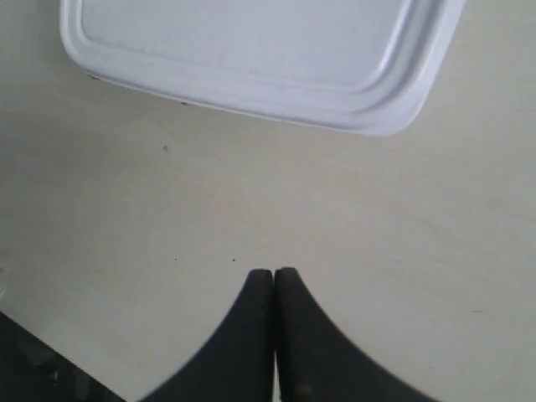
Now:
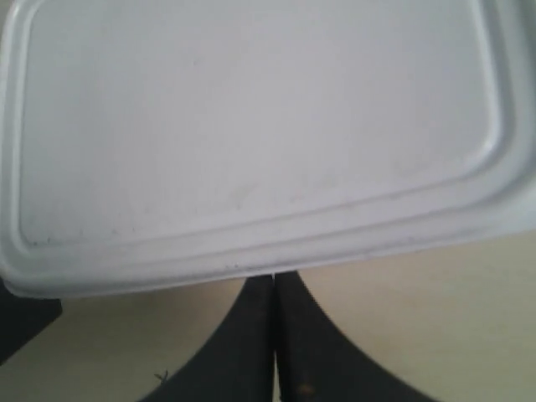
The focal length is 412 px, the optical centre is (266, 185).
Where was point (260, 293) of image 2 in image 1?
on the gripper
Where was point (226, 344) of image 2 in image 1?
on the gripper
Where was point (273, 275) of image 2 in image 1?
on the gripper
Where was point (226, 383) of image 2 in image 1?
on the gripper
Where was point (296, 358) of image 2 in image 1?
on the gripper
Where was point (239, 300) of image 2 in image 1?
on the gripper
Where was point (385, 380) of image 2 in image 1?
on the gripper
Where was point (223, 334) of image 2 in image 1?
on the gripper
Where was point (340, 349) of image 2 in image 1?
on the gripper
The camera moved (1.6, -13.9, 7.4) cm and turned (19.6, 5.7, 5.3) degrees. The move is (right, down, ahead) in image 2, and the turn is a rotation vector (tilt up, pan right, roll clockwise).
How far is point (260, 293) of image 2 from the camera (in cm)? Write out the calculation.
In image 1: it moves with the camera, so can't triangulate
Depth ≈ 9.9 cm
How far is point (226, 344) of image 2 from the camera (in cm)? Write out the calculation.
In image 1: it moves with the camera, so can't triangulate
Depth ≈ 7.8 cm
